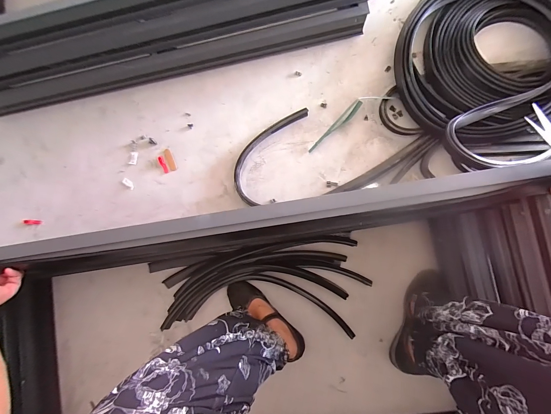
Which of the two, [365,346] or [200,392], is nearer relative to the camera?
[200,392]

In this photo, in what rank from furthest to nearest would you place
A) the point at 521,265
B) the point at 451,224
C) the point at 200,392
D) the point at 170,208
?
the point at 170,208
the point at 451,224
the point at 521,265
the point at 200,392

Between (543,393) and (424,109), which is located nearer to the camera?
(543,393)

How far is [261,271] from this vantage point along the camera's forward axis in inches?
27.63

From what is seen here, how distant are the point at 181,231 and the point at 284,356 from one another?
1.134 feet

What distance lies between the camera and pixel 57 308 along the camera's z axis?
29.92 inches

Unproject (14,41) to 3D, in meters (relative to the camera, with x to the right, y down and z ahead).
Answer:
(-0.695, -0.441, 0.678)

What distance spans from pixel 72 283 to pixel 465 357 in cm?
94.4

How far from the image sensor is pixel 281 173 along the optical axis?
0.741 m

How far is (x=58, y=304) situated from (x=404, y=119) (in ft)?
3.750

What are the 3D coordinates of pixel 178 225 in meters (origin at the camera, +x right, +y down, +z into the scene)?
(-0.167, 0.032, 0.436)

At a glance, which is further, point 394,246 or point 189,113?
point 189,113

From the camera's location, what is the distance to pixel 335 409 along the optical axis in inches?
26.30

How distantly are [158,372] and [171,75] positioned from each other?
0.813 meters

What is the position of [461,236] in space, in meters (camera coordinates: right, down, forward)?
(0.406, 0.064, 0.556)

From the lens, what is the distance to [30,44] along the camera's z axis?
690mm

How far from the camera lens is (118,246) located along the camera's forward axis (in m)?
0.448

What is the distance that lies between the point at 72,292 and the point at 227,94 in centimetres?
75.0

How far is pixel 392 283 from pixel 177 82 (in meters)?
0.878

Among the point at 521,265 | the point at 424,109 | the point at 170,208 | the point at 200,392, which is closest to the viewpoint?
the point at 200,392

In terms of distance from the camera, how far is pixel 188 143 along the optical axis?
760mm

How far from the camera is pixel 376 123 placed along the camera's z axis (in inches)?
28.39

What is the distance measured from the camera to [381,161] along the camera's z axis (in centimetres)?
72.5
